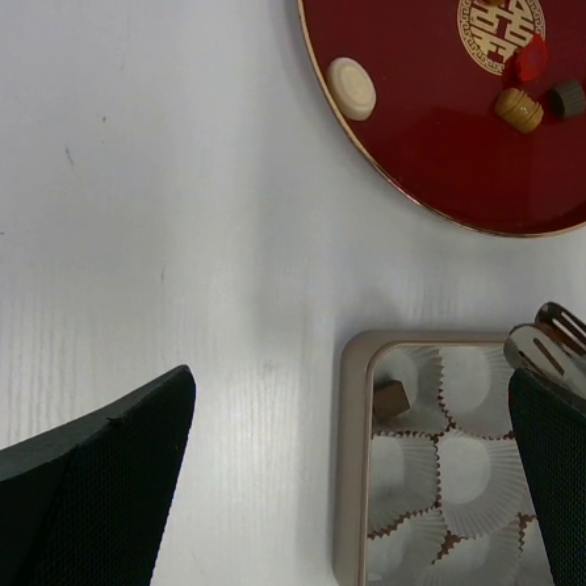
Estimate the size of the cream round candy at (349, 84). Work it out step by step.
Physical size ≈ 3.7 cm
Opposite edges: (337, 60), (366, 117)
Size in pixels = sqrt((366 - 337)^2 + (117 - 60)^2) = 64 px
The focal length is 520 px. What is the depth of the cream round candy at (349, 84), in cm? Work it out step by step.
Distance = focal length * physical size / size in pixels = 520 * 3.7 / 64 = 30.1 cm
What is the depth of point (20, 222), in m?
0.278
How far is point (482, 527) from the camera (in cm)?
34.6
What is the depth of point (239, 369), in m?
0.320
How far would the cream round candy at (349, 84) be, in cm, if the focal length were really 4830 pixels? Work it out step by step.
Distance = focal length * physical size / size in pixels = 4830 * 3.7 / 64 = 279.2 cm
